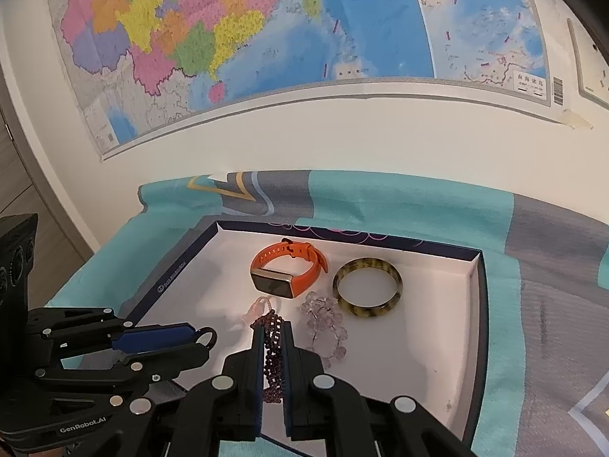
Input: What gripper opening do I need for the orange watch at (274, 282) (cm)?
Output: around 6.6 cm
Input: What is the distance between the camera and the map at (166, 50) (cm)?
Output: around 27.5 cm
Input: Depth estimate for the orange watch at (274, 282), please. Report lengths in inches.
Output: around 9.0 in
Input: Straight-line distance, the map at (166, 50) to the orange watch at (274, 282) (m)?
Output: around 0.380 m
